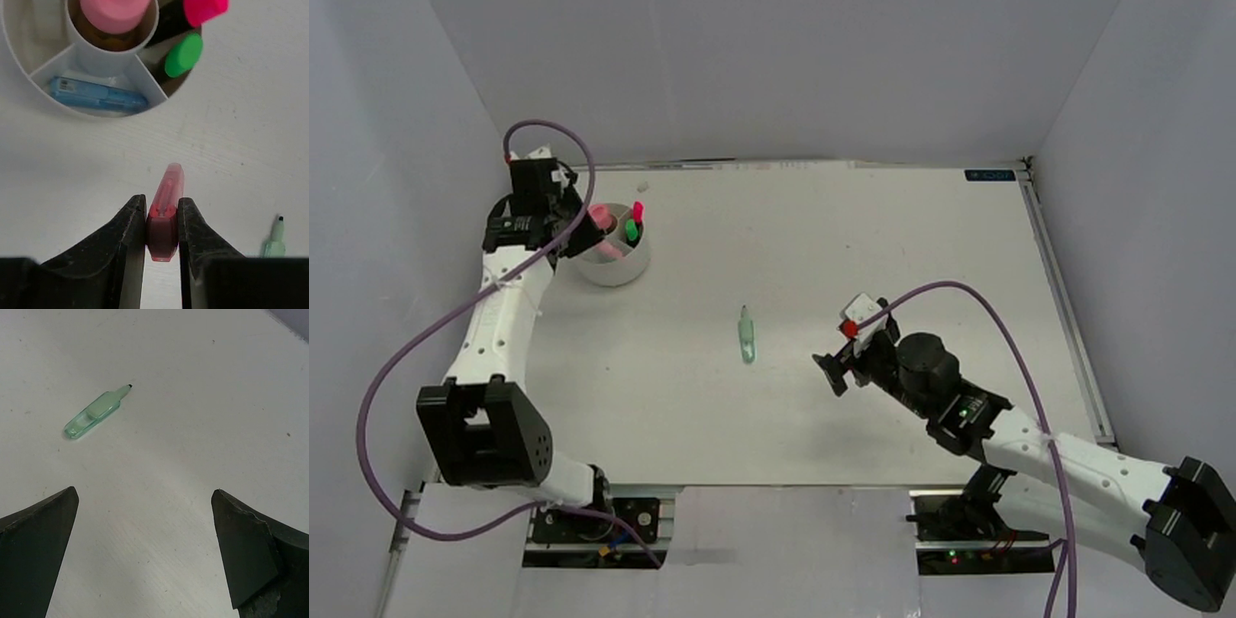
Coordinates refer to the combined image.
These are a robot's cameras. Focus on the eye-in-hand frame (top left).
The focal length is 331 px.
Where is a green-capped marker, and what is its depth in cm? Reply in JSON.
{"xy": [183, 55], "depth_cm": 22.3}
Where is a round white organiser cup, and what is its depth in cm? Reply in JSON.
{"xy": [99, 60], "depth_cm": 24.4}
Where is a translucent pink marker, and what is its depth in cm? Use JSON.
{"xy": [166, 199], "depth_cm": 14.9}
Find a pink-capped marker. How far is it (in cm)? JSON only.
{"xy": [205, 0], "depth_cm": 23.5}
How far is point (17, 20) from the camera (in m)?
0.24
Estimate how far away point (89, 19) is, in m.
0.20
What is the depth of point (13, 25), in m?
0.24
